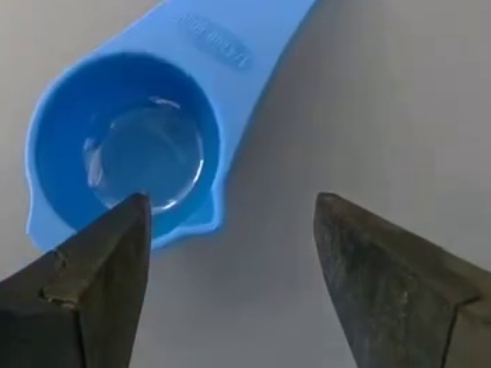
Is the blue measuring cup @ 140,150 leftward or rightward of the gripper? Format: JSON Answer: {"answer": "left"}
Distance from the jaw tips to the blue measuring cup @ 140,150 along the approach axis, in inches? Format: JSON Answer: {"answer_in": 2.1}
